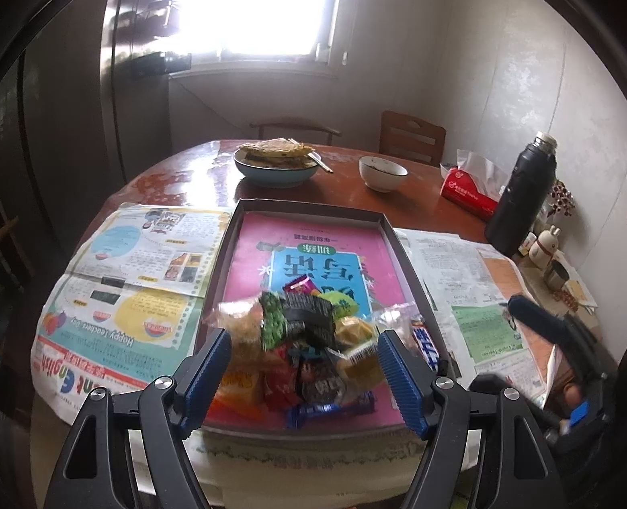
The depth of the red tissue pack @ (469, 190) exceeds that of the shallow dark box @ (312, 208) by 184 mm.
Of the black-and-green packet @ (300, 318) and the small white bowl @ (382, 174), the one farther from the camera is the small white bowl.
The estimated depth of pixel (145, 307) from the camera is 230 mm.
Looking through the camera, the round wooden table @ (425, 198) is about 574 mm away.
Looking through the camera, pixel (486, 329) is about 278 mm away.
